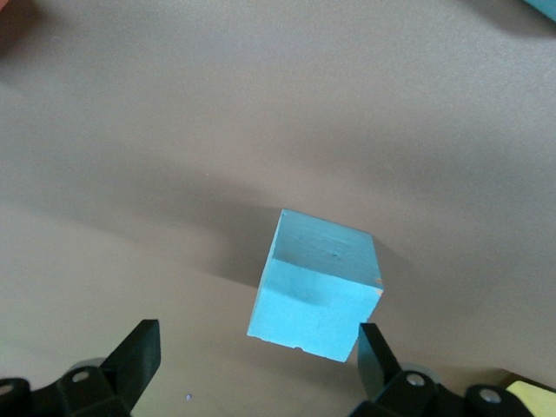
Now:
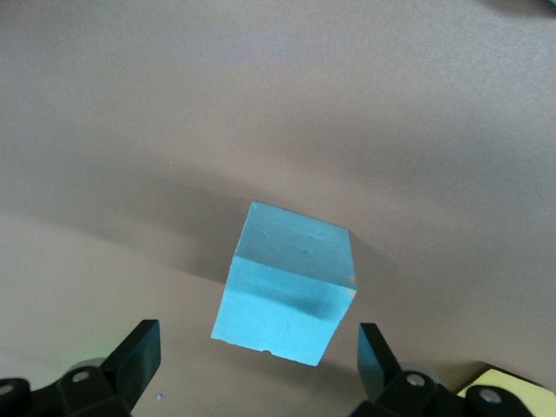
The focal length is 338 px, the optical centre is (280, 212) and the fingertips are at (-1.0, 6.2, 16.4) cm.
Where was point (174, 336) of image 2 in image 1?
[204, 336]
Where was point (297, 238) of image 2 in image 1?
[326, 242]
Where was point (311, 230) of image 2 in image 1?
[338, 235]
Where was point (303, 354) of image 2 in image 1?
[333, 351]
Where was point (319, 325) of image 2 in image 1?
[348, 323]
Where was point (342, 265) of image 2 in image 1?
[369, 267]
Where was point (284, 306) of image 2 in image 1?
[316, 305]
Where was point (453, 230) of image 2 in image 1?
[472, 234]
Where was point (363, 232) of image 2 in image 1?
[386, 237]
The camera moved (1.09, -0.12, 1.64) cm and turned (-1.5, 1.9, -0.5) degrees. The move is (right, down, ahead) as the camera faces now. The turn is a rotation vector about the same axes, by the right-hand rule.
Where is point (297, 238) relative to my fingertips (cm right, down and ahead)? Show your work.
Same point in image 1: (326, 242)
Lens distortion: small
Without the rotation = (326, 242) rotated by (1.5, -1.9, 0.5) degrees = (314, 233)
Disparity in x = 314 - 297 = 17 px
Pixels from centre = 314 - 280 = 34 px
Depth = (focal length * move right - pixels from centre * move ahead) / disparity = (338 * 1.09 - 34 * 1.64) / 17 = (368.42 - 55.76) / 17 = 312.66 / 17 = 18.4 cm
Right of the camera = (x - centre x) * depth / focal length = (297 - 280) * 18.4 / 338 = 0.9 cm
Down from the camera = (y - centre y) * depth / focal length = (238 - 212) * 18.4 / 338 = 1.4 cm
From the fingertips = (right, down, depth) - fingertips = (0.9, 1.4, 18.4) - (-1.0, 6.2, 16.4) = (1.9, -4.8, 2.0) cm
Would the fingertips close on that exact spot? no
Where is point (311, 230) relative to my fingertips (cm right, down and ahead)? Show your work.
Same point in image 1: (338, 235)
Lens distortion: small
Without the rotation = (338, 235) rotated by (1.5, -1.9, 0.5) degrees = (326, 226)
Disparity in x = 326 - 311 = 15 px
Pixels from centre = 326 - 280 = 46 px
Depth = (focal length * move right - pixels from centre * move ahead) / disparity = (338 * 1.09 - 46 * 1.64) / 15 = (368.42 - 75.44) / 15 = 292.98 / 15 = 19.5 cm
Right of the camera = (x - centre x) * depth / focal length = (311 - 280) * 19.5 / 338 = 1.8 cm
Down from the camera = (y - centre y) * depth / focal length = (230 - 212) * 19.5 / 338 = 1.0 cm
From the fingertips = (right, down, depth) - fingertips = (1.8, 1.0, 19.5) - (-1.0, 6.2, 16.4) = (2.8, -5.2, 3.1) cm
Would the fingertips close on that exact spot? no
